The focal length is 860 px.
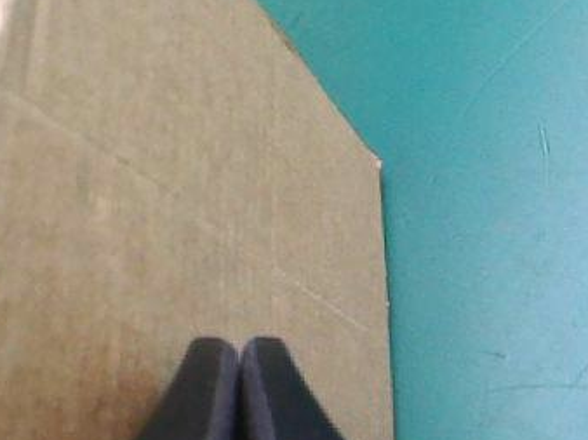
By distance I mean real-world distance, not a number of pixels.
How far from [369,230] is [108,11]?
137mm

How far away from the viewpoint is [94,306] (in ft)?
0.369

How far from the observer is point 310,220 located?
7.84 inches

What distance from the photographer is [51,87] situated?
0.108 metres

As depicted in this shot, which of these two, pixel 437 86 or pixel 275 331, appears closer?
pixel 275 331

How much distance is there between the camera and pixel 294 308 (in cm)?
18.3

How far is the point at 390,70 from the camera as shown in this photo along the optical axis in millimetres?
282

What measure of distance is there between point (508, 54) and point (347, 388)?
0.396 feet

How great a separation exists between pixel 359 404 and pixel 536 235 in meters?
0.072

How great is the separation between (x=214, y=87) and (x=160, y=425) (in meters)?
0.077

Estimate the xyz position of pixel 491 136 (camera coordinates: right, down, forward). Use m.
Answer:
(0.059, -0.025, 0.263)

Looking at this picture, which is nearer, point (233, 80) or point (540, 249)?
point (233, 80)

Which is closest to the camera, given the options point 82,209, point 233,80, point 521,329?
point 82,209

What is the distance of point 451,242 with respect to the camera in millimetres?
256

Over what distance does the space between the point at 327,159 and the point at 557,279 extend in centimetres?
7.6

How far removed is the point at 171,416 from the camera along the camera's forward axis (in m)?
0.095

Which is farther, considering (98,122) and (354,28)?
(354,28)

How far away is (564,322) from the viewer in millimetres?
239

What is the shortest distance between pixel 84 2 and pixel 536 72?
180mm

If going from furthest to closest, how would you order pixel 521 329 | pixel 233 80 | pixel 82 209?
pixel 521 329, pixel 233 80, pixel 82 209

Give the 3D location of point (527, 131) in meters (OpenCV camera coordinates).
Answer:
(0.069, -0.026, 0.260)

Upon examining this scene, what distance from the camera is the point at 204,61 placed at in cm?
15.2

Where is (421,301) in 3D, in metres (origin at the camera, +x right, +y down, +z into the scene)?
(0.037, 0.023, 0.253)
